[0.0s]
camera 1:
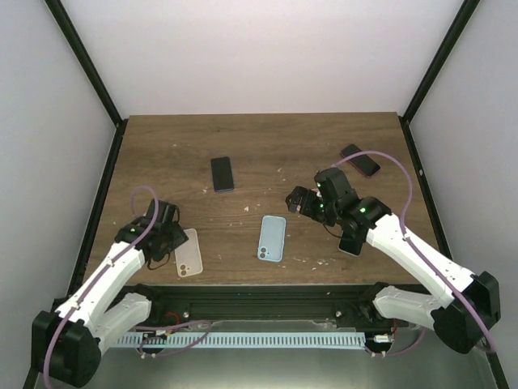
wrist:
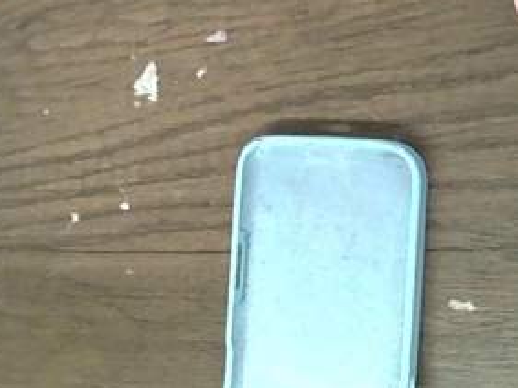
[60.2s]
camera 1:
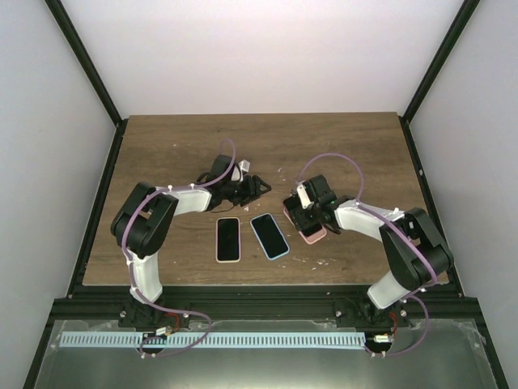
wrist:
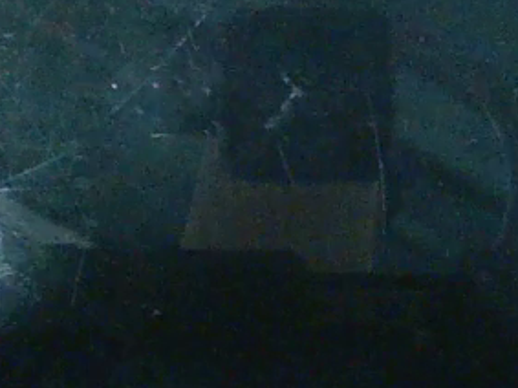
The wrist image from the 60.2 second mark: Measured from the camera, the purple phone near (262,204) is 3.5 in away.
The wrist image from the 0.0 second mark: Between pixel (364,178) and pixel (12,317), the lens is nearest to pixel (364,178).
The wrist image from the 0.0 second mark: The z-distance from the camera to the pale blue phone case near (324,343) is 11.0 in.
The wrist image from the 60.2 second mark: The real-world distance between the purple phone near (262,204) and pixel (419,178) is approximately 0.8 in.
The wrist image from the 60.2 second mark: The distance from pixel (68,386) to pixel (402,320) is 1.7 in.
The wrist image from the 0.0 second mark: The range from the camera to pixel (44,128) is 14.3 in.
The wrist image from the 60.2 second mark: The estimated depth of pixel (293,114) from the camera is 3.5 in.
